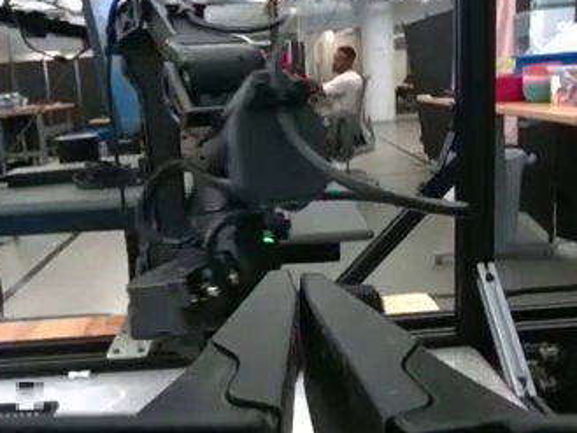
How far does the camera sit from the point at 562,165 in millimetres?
3366

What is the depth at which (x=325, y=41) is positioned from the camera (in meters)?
5.002

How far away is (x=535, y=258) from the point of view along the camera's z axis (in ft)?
11.051

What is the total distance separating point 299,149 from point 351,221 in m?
0.755

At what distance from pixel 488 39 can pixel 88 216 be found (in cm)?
69.9

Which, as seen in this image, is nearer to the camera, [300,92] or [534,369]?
[300,92]

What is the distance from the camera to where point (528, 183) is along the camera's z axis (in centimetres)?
371.5

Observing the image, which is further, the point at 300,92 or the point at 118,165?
the point at 118,165

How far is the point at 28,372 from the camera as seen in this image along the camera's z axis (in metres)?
0.672

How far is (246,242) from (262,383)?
306 mm

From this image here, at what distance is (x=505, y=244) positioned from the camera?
3.524 m

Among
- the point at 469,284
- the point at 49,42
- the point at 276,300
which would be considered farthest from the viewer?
the point at 49,42

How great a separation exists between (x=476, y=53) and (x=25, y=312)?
2.913 meters

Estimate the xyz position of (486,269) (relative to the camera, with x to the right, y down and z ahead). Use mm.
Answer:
(229, 61, 682)

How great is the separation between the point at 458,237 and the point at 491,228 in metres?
0.038

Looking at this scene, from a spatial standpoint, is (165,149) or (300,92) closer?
(300,92)

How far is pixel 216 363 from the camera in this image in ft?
0.224

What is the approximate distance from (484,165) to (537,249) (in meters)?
3.113

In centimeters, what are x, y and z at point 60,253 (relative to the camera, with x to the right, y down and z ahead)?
(-159.5, 25.6, 386.3)

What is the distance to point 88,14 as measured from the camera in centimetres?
91.3

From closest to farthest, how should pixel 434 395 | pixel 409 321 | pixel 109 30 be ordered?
pixel 434 395
pixel 109 30
pixel 409 321

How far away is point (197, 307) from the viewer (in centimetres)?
36.4

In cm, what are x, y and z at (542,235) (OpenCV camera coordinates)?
(158.4, 11.7, 368.5)
